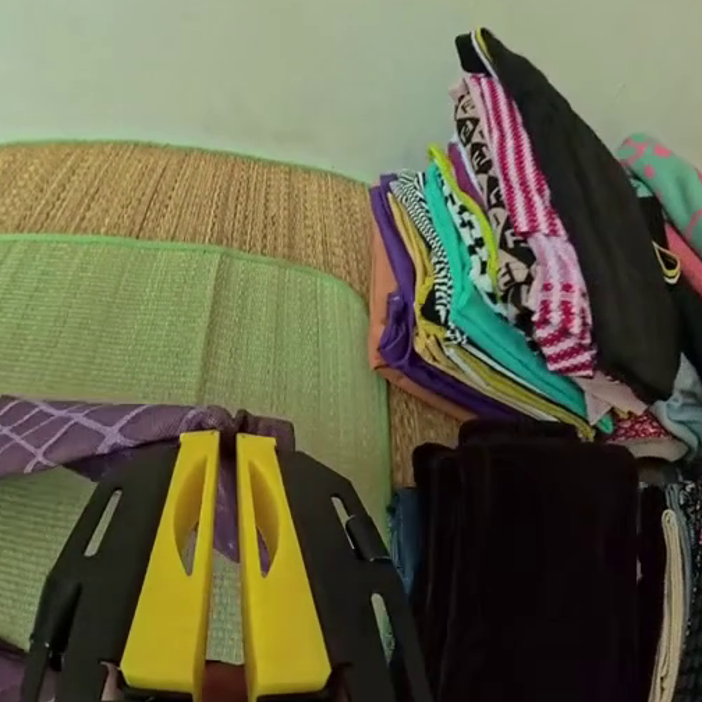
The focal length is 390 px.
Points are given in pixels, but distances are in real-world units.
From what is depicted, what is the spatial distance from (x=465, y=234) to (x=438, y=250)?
0.117 feet

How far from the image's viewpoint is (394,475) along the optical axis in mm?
361

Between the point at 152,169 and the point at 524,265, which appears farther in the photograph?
the point at 152,169

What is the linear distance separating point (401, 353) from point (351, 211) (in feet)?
0.97

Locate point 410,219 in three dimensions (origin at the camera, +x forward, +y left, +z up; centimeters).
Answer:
(48.4, -7.7, 16.0)

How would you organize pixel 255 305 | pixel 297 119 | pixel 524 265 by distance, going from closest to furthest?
pixel 524 265 < pixel 255 305 < pixel 297 119

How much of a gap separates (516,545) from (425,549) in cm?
6.2

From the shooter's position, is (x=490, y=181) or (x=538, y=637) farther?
(x=490, y=181)

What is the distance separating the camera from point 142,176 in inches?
18.82

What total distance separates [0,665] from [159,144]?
0.68 meters

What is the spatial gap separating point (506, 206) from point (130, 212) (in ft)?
1.35

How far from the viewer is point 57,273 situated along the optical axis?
0.35 meters

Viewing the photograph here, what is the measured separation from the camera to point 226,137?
1.823 feet

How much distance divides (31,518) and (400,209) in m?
0.52

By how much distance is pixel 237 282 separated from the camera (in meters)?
0.42

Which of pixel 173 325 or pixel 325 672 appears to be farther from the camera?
pixel 173 325

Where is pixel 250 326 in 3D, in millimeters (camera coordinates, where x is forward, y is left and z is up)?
(392, 100, 27)

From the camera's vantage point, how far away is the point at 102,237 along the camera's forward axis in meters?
0.39

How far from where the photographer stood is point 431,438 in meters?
0.40

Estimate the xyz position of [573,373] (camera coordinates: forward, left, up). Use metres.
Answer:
(0.296, -0.177, -0.009)

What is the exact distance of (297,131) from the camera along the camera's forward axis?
1.858 feet

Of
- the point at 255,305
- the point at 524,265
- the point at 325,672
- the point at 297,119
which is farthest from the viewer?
the point at 297,119

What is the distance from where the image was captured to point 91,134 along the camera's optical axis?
496mm
